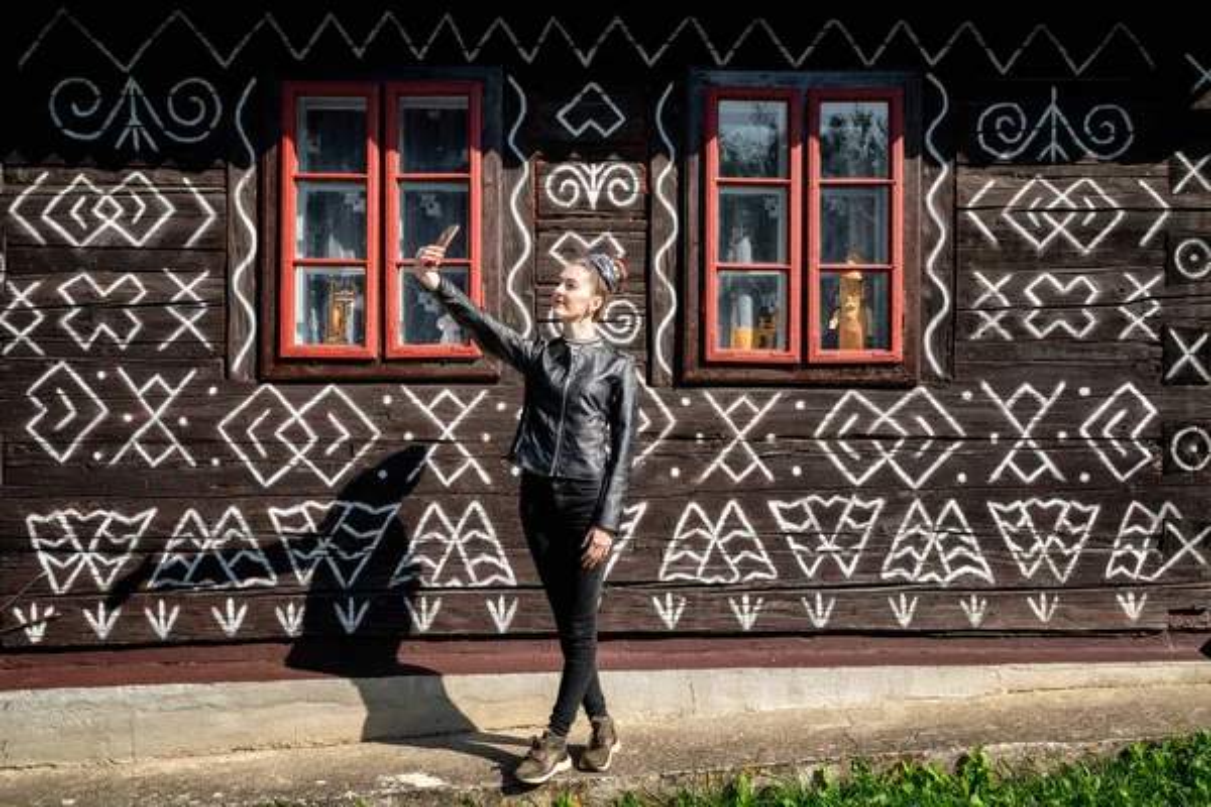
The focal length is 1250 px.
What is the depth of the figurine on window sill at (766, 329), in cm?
599.2
